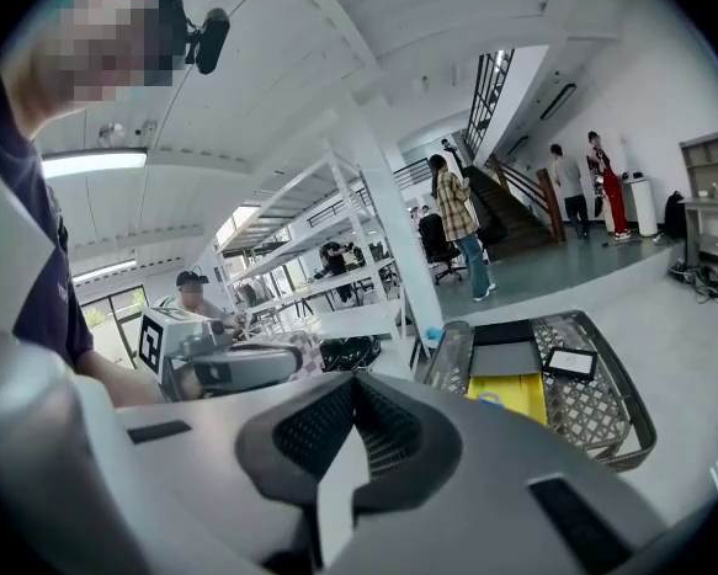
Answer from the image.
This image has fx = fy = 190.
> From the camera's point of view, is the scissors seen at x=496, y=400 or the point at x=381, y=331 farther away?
The point at x=381, y=331 is deeper.
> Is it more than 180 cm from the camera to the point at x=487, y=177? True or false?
True.
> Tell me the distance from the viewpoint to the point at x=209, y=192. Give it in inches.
Looks like 81.2 in.
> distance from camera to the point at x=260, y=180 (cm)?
Its depth is about 211.4 cm.
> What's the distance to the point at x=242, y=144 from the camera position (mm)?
Depth: 1595 mm.
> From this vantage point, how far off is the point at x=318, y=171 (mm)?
Looks like 1214 mm.
